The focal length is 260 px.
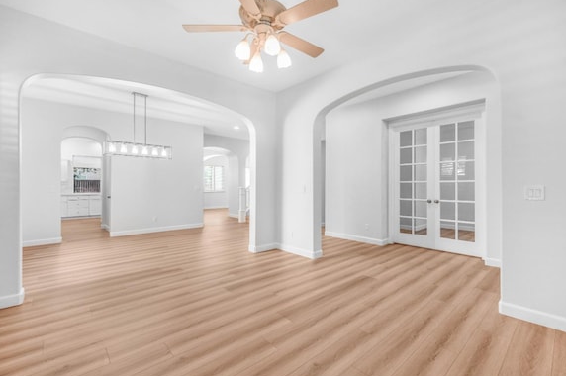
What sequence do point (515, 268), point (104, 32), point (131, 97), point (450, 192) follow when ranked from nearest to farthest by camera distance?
point (515, 268), point (104, 32), point (450, 192), point (131, 97)

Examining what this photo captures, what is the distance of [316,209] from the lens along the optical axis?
4397mm

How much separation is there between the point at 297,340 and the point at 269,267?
1893 millimetres

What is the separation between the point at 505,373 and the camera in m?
1.63

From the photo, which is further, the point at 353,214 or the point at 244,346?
the point at 353,214

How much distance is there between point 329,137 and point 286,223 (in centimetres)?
257

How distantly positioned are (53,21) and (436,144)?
5.78m

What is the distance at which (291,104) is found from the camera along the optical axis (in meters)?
4.76

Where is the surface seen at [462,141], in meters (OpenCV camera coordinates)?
(3.19, -0.81, 4.45)

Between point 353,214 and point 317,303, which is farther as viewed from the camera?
point 353,214

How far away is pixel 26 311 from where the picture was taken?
264 cm

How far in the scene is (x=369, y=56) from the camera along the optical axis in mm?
3499

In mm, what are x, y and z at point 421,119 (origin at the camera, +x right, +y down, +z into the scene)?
(2681, -1330, 4897)

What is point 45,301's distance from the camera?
2.86 meters

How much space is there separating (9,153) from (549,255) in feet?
17.2

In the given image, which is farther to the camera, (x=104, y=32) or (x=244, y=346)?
(x=104, y=32)

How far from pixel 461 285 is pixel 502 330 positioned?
104 cm

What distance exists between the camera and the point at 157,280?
11.3ft

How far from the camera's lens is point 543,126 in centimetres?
218

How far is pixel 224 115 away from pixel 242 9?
4599 millimetres

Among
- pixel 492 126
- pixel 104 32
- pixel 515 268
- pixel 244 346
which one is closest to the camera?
pixel 244 346

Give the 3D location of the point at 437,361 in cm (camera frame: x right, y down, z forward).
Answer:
(108, 121, 175)

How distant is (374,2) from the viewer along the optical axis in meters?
2.54
